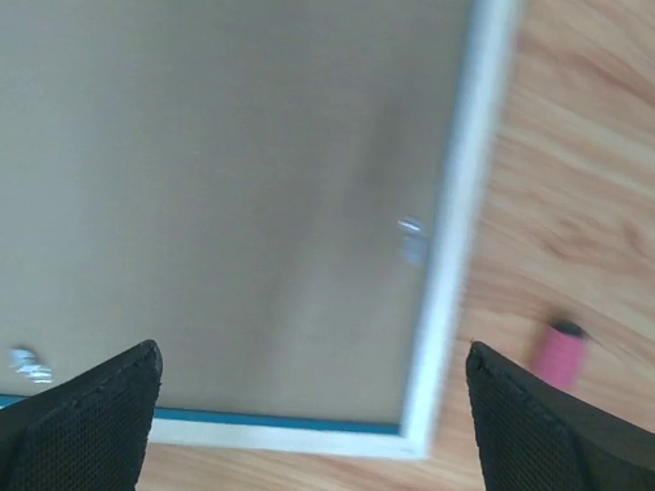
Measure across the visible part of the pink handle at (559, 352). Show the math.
True size ≈ 2.9 cm
Edges: (537, 342), (583, 363)
Size in the image = √((583 - 537)² + (363 - 342)²) = 51 px
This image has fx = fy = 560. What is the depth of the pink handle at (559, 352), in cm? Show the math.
Distance = focal length · true size / size in the image = 560 · 2.9 / 51 = 31.8 cm
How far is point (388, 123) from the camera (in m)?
0.274
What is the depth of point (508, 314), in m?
0.309
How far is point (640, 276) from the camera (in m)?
0.308
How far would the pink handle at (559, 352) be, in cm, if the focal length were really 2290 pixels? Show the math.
Distance = focal length · true size / size in the image = 2290 · 2.9 / 51 = 130.2 cm
